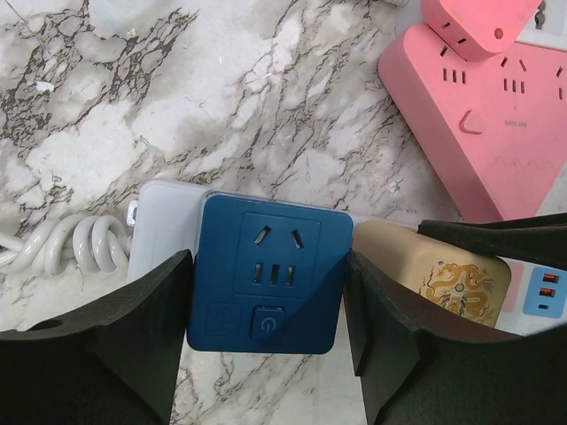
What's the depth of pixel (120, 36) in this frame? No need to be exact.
0.19 metres, roughly.
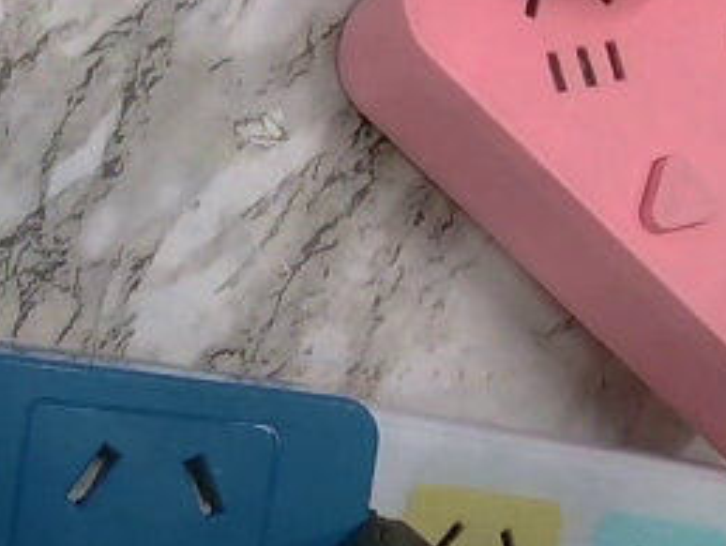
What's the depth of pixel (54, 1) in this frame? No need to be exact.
0.21 metres, roughly.
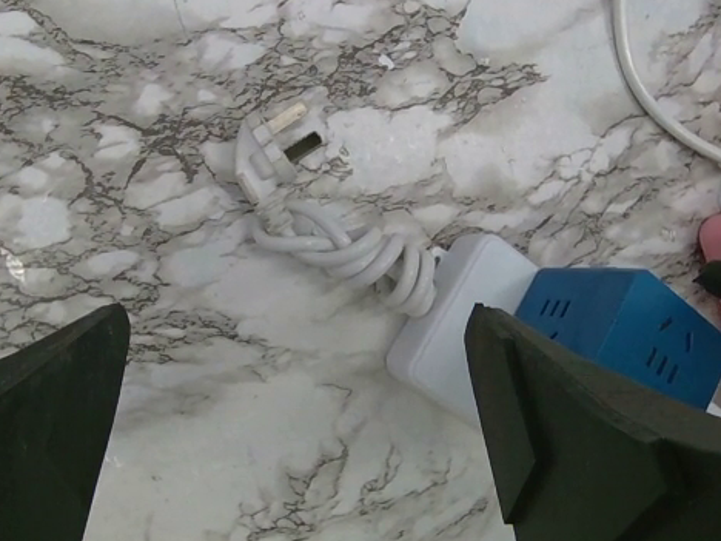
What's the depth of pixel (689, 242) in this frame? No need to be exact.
0.36 metres, roughly.
